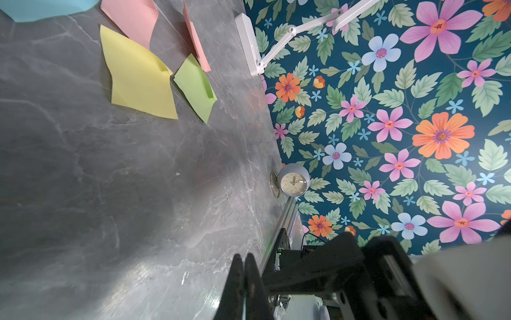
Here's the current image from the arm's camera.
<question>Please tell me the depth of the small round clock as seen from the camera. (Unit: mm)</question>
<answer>492</answer>
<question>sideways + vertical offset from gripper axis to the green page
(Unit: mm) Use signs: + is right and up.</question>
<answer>(-85, 71)</answer>
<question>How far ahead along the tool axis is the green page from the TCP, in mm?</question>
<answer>230</answer>
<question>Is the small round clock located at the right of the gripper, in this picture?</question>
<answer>Yes.</answer>
